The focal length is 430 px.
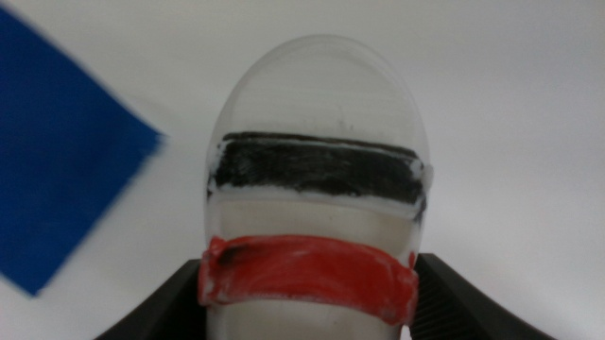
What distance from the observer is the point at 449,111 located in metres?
0.26

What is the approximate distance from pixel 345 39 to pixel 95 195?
0.17 m

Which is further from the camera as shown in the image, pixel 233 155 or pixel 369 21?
pixel 369 21

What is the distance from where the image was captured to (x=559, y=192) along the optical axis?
263 millimetres

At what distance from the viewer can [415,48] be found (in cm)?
26.0

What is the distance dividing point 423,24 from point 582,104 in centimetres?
11.2

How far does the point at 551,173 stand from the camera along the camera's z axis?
0.26 meters

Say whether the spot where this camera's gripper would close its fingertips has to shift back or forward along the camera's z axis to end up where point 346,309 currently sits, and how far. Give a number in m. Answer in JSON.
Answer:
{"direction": "back", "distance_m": 0.038}

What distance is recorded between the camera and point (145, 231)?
248mm

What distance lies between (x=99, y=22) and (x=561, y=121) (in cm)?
28.4

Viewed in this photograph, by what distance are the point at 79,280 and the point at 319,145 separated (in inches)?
8.23

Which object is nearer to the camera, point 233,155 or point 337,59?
point 233,155

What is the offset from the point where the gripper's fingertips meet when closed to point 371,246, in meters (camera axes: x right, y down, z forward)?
(0.008, -0.017, -0.032)

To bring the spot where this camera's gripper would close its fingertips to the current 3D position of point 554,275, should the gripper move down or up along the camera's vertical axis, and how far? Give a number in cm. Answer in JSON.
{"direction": "down", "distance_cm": 3.1}

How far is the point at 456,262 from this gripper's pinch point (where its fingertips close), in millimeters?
172

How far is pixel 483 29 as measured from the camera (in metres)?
0.26

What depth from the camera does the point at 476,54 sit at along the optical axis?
261mm

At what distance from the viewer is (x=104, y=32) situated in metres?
0.25

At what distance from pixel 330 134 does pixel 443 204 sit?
0.630ft

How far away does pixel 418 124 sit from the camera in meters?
0.26

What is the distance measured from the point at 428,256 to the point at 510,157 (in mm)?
184

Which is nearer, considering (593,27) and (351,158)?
(351,158)

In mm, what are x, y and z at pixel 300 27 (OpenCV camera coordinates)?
(2, -87, 257)

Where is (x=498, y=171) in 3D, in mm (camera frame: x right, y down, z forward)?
(124, 0, 263)

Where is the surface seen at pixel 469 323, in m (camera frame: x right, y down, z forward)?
(0.034, 0.030, 0.084)
